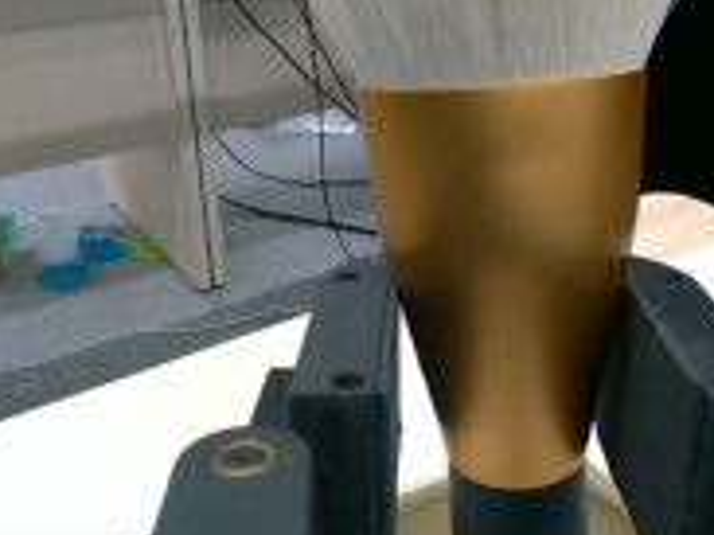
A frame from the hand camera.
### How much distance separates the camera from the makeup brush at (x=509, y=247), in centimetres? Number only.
8.3

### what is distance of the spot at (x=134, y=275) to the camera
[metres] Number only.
1.843

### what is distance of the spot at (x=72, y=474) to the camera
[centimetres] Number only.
35.0

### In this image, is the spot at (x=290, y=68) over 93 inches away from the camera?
No

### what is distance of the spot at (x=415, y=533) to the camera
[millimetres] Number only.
143

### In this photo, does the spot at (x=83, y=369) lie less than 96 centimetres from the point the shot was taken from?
No

